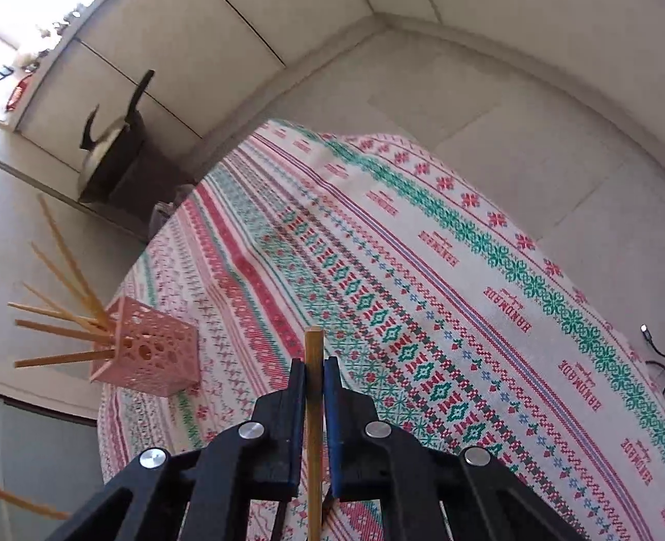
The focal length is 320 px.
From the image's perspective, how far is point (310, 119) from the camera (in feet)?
2.949

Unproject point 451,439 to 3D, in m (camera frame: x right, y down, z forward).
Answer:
(0.076, 0.103, 0.168)

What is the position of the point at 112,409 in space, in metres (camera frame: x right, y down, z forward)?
(-0.342, 0.212, 0.373)

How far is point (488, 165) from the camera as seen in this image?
21.09 inches

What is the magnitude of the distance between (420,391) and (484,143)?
1.830 feet

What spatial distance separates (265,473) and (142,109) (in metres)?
1.178

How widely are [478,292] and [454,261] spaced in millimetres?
31

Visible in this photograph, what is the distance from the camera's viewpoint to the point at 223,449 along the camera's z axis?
0.213ft

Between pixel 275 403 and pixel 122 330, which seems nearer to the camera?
pixel 275 403

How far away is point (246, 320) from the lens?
0.977ft

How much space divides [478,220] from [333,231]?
12.9cm

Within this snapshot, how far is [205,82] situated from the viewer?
0.897 m

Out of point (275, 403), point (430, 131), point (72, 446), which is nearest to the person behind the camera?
point (275, 403)

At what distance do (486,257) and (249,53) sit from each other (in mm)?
1073

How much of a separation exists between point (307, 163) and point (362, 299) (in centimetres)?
17.6

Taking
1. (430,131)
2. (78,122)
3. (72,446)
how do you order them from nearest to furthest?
1. (72,446)
2. (430,131)
3. (78,122)

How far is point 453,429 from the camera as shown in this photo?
0.560 ft

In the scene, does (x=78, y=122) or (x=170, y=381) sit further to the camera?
(x=78, y=122)

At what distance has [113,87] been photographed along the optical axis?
2.417ft

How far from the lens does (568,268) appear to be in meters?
0.393

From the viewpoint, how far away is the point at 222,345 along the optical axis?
0.301 meters

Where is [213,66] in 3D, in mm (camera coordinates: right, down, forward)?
(-390, -703, 863)

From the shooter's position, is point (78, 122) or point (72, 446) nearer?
point (72, 446)
